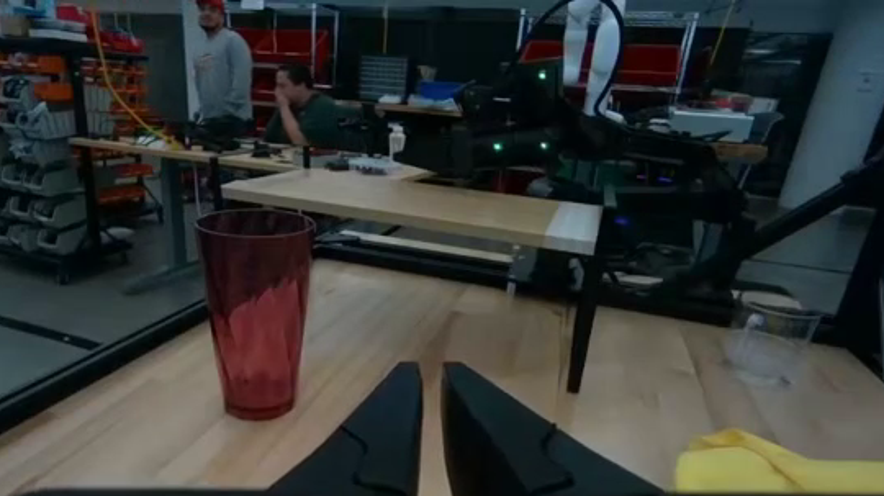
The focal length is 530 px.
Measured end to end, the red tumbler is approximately 17.1 cm.
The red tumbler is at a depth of 37.5 cm.
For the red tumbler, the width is 7.3 cm.
